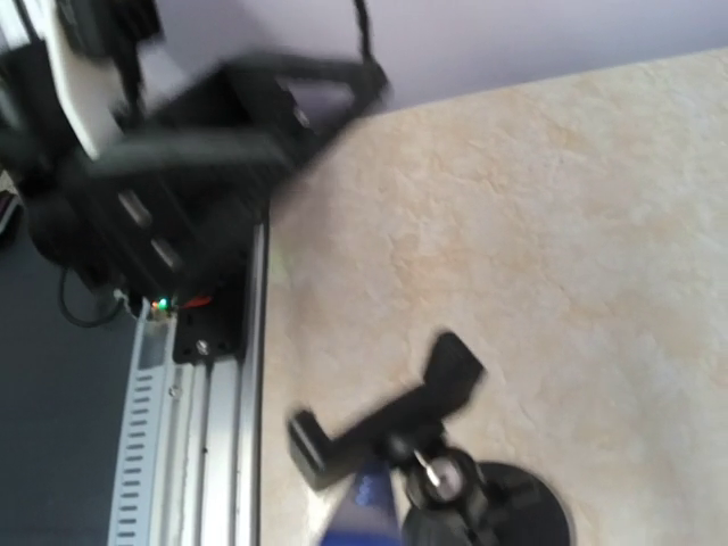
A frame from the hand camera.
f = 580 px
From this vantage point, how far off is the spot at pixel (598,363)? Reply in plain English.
The depth of the spot at pixel (598,363) is 0.412 m.

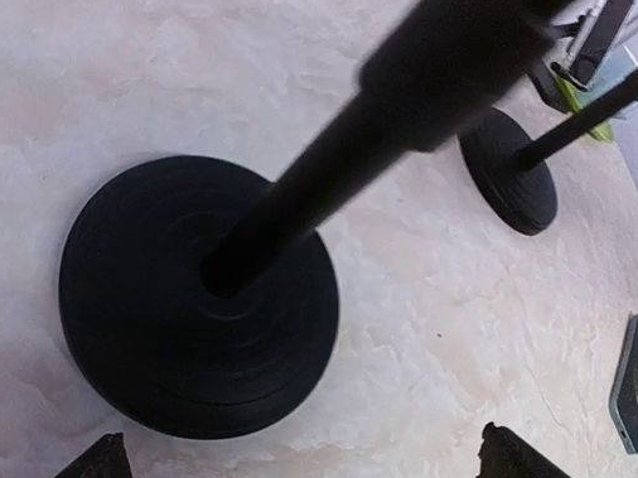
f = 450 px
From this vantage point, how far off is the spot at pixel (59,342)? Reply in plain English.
The depth of the spot at pixel (59,342) is 0.134 m.

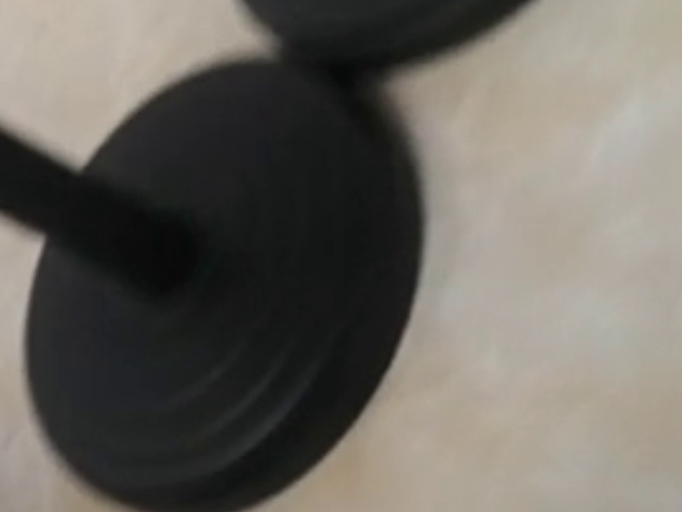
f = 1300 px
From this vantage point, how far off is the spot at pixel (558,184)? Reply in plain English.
The depth of the spot at pixel (558,184) is 0.262 m.

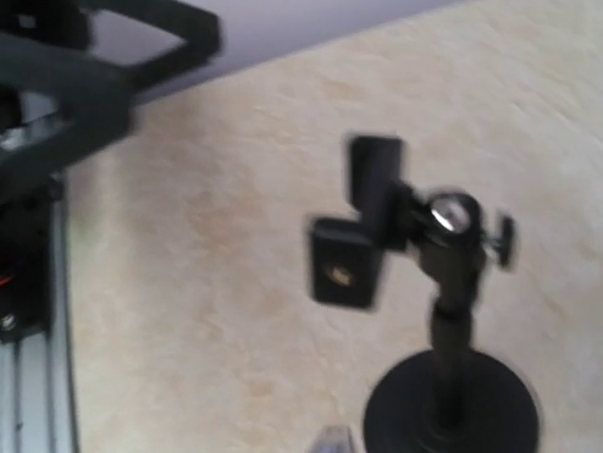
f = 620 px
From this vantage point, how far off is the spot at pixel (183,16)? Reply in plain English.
The depth of the spot at pixel (183,16) is 0.221 m.

